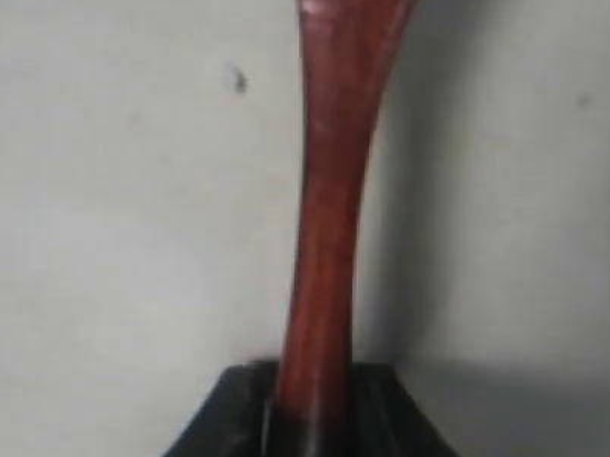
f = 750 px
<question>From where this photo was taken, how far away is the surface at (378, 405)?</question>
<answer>10.1 cm</answer>
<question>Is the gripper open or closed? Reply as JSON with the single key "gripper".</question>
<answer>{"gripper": "closed"}</answer>
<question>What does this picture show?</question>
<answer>A close, blurry view of a glossy reddish-brown handle, like that of a wooden spoon, between dark gripper fingers above a pale surface.</answer>
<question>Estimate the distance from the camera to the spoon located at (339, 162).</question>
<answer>9.2 cm</answer>
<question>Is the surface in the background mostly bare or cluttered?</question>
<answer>It is mostly bare, with a few small dark marks.</answer>
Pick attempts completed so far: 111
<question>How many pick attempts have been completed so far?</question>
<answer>111 pick attempts</answer>
